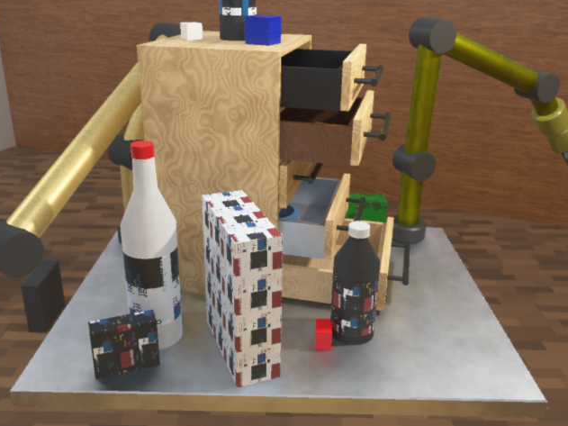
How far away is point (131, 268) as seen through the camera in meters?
0.765

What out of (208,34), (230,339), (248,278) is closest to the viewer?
(248,278)

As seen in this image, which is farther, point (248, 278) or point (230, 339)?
point (230, 339)

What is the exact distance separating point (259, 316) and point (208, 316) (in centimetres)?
17.7

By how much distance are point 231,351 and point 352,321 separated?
0.611ft

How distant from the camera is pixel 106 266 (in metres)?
1.037

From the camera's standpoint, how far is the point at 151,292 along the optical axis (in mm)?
775

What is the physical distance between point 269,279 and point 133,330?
203mm

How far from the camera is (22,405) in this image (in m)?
0.743

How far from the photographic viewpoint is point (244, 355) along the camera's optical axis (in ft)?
2.387

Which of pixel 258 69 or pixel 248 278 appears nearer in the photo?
pixel 248 278

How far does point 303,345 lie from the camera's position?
830 mm

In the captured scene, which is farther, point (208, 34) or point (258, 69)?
point (208, 34)

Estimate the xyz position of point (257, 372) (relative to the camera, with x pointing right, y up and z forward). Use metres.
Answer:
(-0.035, -0.212, 0.747)

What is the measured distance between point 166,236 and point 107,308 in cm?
23.6

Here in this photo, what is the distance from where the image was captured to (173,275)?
78.7 centimetres

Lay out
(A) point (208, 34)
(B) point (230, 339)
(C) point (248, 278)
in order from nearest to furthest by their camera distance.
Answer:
(C) point (248, 278)
(B) point (230, 339)
(A) point (208, 34)

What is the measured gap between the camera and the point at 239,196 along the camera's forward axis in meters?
0.793

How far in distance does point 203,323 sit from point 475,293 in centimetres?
47.2

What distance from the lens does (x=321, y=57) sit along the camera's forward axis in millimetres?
974

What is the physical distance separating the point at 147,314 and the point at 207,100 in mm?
320

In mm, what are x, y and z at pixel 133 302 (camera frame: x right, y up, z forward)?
(-213, -126, 789)

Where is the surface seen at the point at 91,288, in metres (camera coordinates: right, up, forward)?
(-0.335, -0.131, 0.964)
